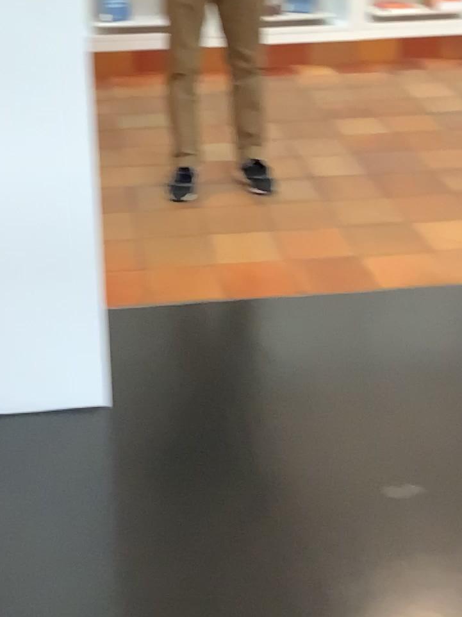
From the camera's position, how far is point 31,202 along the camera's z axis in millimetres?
2348

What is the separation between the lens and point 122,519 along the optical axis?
7.33ft

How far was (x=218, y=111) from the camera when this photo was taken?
187 inches

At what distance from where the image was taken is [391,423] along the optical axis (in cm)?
259

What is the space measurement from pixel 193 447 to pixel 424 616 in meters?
0.73

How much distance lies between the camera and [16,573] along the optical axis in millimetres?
2069

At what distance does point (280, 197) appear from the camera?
3.94 m

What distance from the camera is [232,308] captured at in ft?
10.3

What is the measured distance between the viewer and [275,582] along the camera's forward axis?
81.6 inches

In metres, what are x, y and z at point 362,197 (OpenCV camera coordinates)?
(0.50, -0.42, 3.95)

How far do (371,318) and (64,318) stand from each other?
40.2 inches

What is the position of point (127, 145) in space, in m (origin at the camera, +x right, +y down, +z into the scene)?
(-0.47, -0.73, 4.56)

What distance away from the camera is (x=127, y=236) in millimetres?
3620

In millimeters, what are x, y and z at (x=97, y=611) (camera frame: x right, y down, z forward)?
(-262, 597, 1978)
